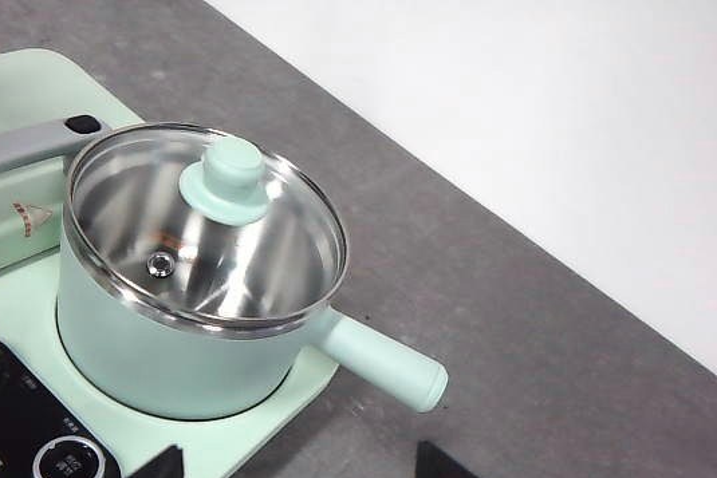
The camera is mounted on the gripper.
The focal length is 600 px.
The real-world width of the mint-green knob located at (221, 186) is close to 4 cm.
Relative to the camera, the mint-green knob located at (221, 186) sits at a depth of 31 cm.
